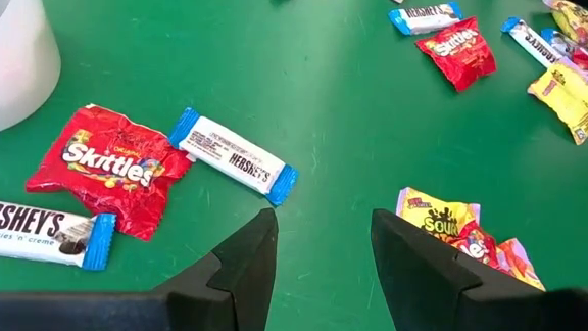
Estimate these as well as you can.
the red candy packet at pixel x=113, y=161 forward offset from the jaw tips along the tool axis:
107 millimeters.
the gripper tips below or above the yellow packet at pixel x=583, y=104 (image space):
Below.
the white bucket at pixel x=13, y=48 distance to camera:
175 millimeters.
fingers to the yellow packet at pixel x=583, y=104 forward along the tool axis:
272 millimeters.
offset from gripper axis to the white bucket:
Left: 163 millimeters and up: 56 millimeters.
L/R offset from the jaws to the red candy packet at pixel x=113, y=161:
Left: 131 millimeters.
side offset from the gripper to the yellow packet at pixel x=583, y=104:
Right: 307 millimeters.
